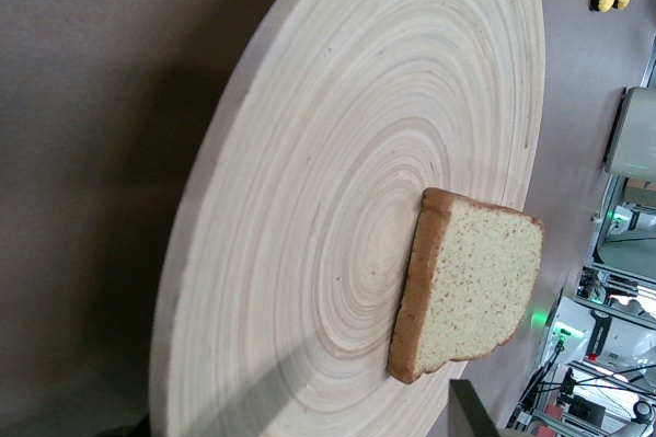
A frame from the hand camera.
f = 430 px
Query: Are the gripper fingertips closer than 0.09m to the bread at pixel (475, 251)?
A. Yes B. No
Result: B. No
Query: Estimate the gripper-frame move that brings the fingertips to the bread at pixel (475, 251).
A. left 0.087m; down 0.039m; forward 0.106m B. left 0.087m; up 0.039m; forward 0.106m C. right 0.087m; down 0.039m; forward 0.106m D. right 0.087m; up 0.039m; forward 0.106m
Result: D. right 0.087m; up 0.039m; forward 0.106m
